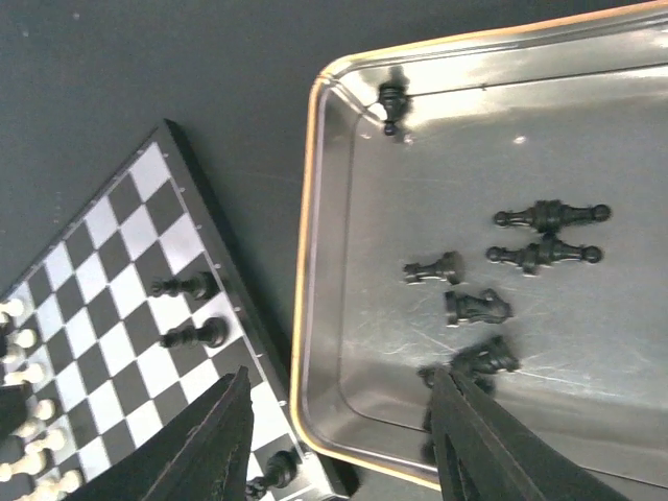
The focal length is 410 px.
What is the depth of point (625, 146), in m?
0.18
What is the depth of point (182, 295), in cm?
27.8
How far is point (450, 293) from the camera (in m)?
0.20
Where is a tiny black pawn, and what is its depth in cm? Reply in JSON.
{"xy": [487, 308], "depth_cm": 19.5}
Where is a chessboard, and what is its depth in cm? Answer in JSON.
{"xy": [117, 386], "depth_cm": 30.2}
